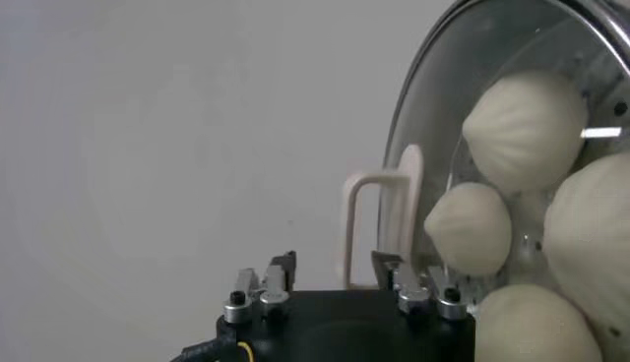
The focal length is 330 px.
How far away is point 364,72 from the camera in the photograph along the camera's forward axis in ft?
1.665

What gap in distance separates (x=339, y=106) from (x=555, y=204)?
386mm

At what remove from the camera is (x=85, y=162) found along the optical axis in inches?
20.14

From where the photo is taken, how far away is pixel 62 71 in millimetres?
500

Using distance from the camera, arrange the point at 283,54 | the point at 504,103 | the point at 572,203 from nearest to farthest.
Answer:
the point at 572,203
the point at 504,103
the point at 283,54

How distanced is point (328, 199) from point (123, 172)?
329 mm

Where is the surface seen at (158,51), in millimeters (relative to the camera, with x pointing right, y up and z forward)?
(-243, 209, 502)

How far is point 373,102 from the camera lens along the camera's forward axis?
51.3cm

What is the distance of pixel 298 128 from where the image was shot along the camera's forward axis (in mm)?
511

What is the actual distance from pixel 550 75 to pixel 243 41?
1.386 feet

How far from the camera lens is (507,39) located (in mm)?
235

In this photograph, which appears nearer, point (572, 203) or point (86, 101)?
point (572, 203)

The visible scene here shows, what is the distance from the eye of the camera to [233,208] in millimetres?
519

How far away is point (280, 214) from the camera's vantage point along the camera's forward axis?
1.717 feet

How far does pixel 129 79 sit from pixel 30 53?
154 mm

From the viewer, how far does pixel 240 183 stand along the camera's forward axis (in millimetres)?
516

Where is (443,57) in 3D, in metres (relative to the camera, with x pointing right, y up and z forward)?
(0.105, 0.105, 0.264)

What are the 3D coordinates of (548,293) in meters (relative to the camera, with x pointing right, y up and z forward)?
(0.142, -0.065, 0.196)

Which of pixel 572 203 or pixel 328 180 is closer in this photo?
pixel 572 203

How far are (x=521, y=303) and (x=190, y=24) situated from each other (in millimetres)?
546

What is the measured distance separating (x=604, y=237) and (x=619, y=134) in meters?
0.078

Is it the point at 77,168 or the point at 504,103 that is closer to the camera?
the point at 504,103

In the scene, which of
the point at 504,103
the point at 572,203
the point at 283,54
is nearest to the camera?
the point at 572,203
